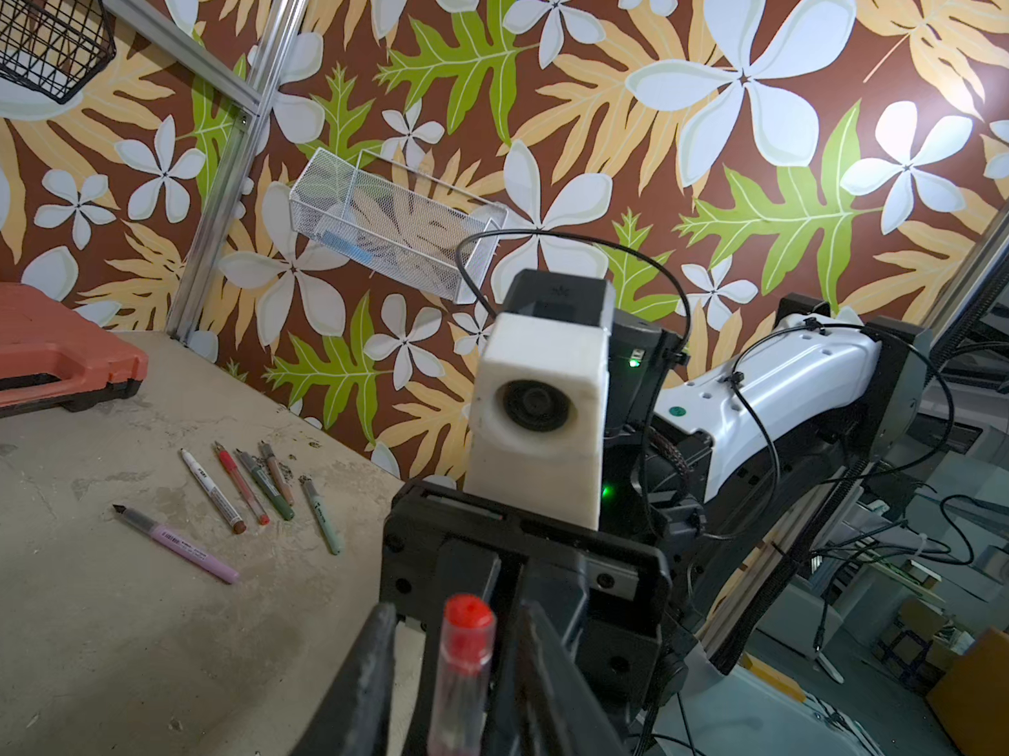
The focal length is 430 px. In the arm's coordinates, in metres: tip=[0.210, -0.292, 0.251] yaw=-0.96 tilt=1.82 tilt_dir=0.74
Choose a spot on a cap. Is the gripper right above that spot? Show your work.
Cap: at (466, 623)
Going straight down, the gripper lands at: (395, 742)
Offset right in the picture ≈ -0.003 m
Offset up in the picture ≈ -0.014 m, after correcting for the viewing angle (in raw pixels, the point is above the landing spot)
Picture right, in the arm's axes = (cos(yaw), sin(yaw)) = (cos(-0.96), sin(-0.96)) = (0.574, -0.819)
Picture up, in the arm's axes = (-sin(yaw), cos(yaw)) = (0.819, 0.574)
Move = offset right × picture right + offset up × picture up = -0.003 × (0.574, -0.819) + (-0.014) × (0.819, 0.574) = (-0.013, -0.006) m
New position = tip + move = (0.210, -0.292) + (-0.013, -0.006) = (0.197, -0.298) m
Length of the move = √((-0.013)² + (-0.006)²) = 0.014 m
Lined up (within 0.02 m)? 0.014 < 0.02, so yes
